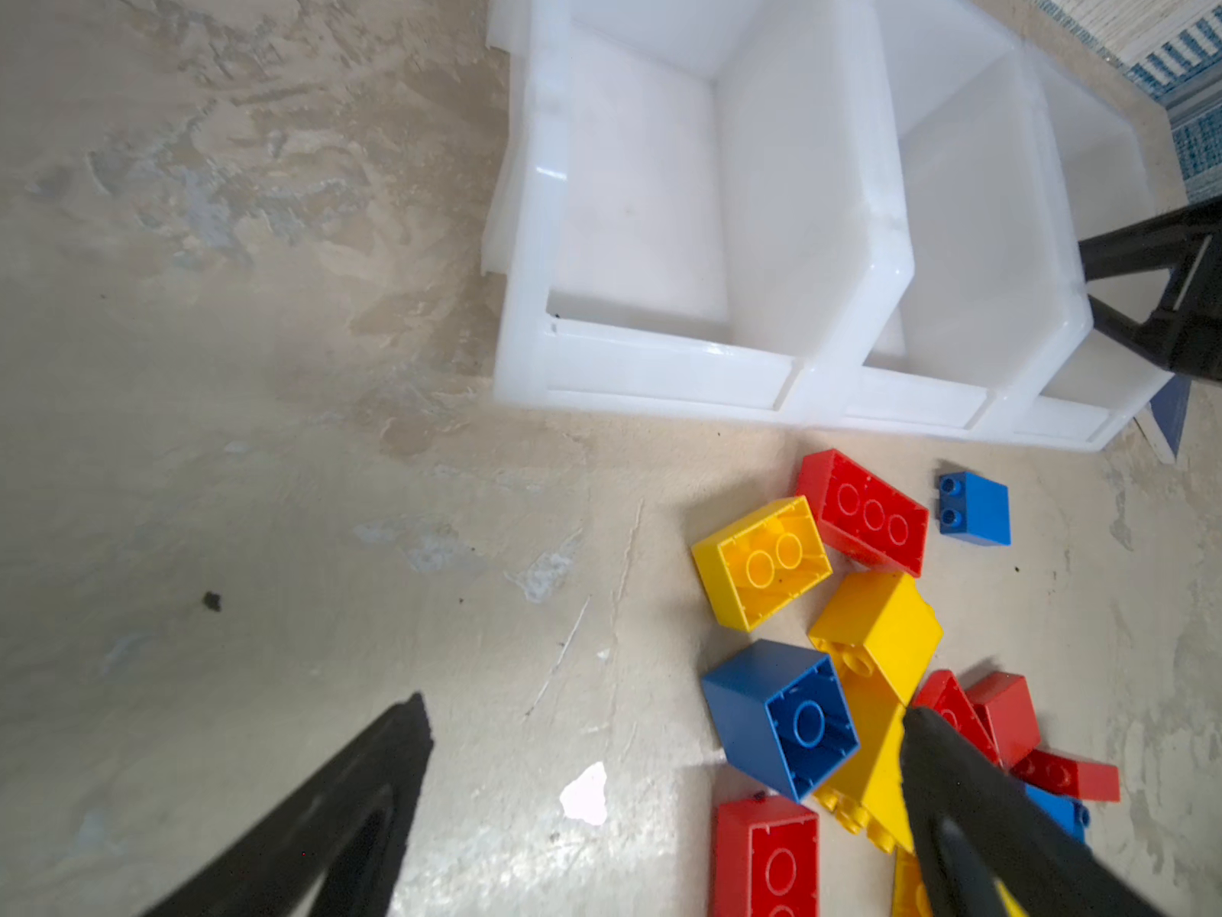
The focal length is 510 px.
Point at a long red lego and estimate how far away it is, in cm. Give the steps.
Position in the image: (871, 520)
Opposite edges: (798, 476), (924, 557)
Span in pixels = sqrt((924 - 798)^2 + (557 - 476)^2) = 150 px
Actual span ≈ 6.9 cm
Distance = focal length * actual span / span in pixels = 510 * 6.9 / 150 = 23.5 cm
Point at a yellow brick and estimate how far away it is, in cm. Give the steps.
Position in the image: (764, 558)
Opposite edges: (708, 594), (818, 536)
Span in pixels = sqrt((818 - 708)^2 + (594 - 536)^2) = 124 px
Actual span ≈ 5.2 cm
Distance = focal length * actual span / span in pixels = 510 * 5.2 / 124 = 21.4 cm
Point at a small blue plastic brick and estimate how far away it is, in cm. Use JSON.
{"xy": [774, 692], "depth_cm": 16.6}
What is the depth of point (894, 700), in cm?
20.5
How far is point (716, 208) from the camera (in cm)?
24.2
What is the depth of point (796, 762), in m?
0.174
